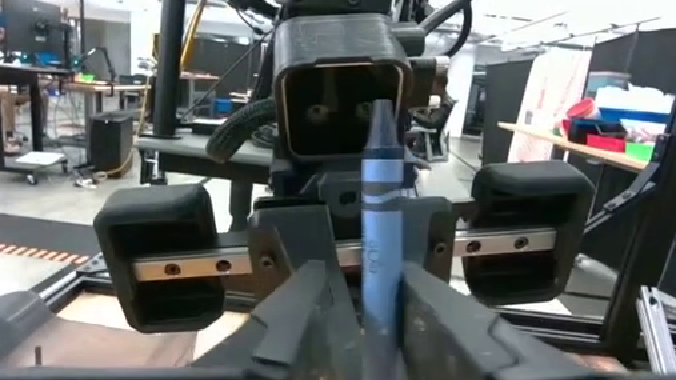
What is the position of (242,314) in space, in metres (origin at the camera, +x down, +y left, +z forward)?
(0.163, 0.127, 0.558)

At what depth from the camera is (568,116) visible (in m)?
2.307

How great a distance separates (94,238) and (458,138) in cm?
407.9

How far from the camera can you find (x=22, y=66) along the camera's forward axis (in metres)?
3.472

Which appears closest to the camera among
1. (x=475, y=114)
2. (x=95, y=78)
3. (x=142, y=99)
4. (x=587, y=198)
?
(x=587, y=198)

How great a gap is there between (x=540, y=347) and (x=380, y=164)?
0.160ft

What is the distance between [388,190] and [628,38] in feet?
12.593

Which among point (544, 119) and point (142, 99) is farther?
point (142, 99)

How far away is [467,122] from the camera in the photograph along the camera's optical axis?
5.284 meters

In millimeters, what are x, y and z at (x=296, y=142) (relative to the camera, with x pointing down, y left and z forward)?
(-20, 17, 178)

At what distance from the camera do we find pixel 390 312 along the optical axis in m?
0.099

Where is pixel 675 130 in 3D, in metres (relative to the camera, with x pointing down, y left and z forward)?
(-0.069, -0.387, 0.508)

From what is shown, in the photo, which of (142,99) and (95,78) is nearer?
(95,78)

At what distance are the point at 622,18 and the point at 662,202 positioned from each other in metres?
4.502

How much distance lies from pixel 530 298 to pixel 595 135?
7.387 feet

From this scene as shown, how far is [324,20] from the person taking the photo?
0.583ft

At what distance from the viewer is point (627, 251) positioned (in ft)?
1.805

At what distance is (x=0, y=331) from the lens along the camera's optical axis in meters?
0.383

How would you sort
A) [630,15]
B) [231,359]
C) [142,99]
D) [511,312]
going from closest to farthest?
1. [231,359]
2. [511,312]
3. [630,15]
4. [142,99]

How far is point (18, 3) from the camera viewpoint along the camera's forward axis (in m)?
3.365

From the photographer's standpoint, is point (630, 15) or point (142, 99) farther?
point (142, 99)

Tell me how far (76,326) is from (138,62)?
5.254m

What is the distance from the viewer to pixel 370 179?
99 mm
